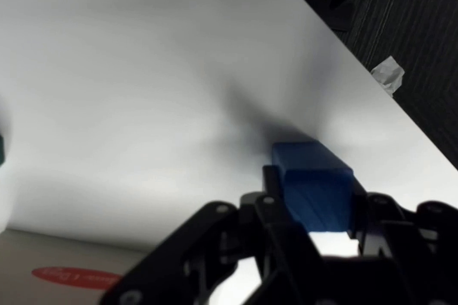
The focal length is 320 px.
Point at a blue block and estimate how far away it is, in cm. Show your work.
Location: (316, 175)
Edges: (281, 186), (352, 186)
Size in pixels = 352 - 281 = 71 px
Real size ≈ 3.1 cm
Distance = focal length * real size / size in pixels = 320 * 3.1 / 71 = 14.0 cm
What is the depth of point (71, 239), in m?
0.20
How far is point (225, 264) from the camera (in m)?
0.12
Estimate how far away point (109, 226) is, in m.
0.20
